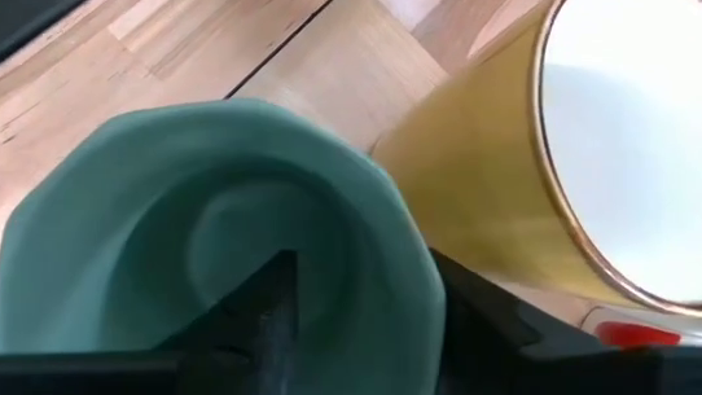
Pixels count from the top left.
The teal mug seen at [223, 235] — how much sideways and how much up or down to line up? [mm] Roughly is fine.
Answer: The planar move that aligns the end effector with the teal mug seen at [223, 235] is 38 mm to the left and 3 mm up.
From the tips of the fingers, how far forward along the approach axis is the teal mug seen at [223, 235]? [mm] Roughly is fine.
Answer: The forward offset of the teal mug seen at [223, 235] from the gripper's fingertips along the gripper's axis is 13 mm.
